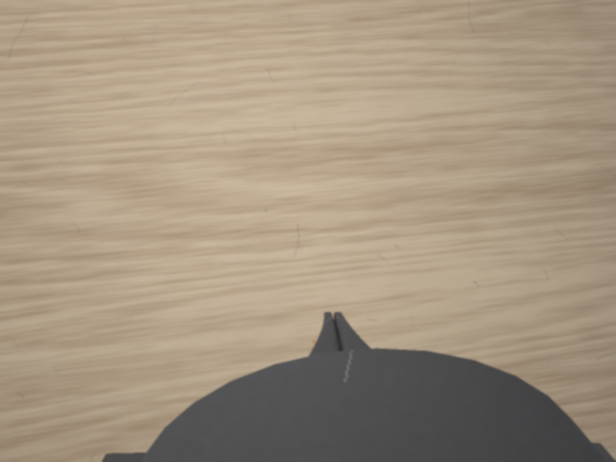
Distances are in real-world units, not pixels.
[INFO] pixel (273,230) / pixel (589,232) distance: 21.8cm.
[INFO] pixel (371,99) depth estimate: 25.6cm.
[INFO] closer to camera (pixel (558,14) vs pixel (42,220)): Pixel (42,220).
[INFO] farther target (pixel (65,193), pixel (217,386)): Pixel (65,193).
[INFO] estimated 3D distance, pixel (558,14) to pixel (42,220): 44.9cm.
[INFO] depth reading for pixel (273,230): 21.7cm.
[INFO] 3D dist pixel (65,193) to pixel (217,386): 16.1cm.
